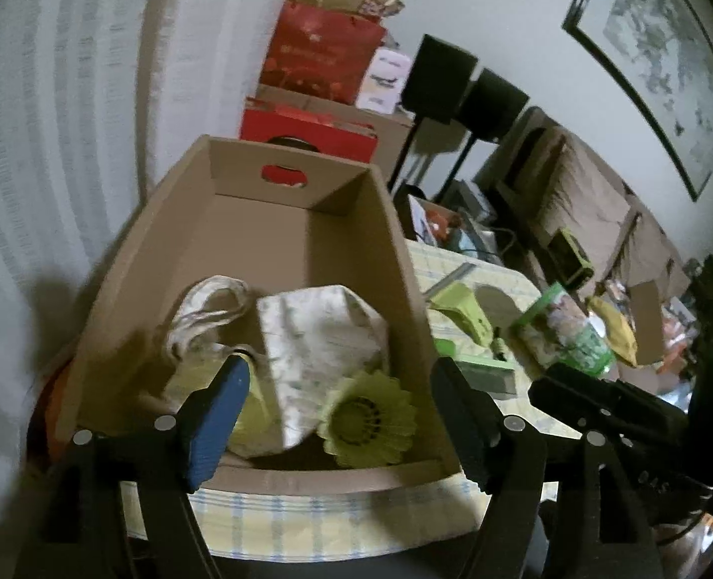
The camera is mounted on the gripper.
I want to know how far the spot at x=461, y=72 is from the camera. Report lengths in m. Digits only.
0.654
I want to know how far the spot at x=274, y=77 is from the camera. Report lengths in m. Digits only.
0.548
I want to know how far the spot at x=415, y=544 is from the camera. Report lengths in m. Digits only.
0.187
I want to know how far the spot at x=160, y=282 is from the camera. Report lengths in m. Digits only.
0.235
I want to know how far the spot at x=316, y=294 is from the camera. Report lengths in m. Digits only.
0.230
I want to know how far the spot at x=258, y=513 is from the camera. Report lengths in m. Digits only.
0.161
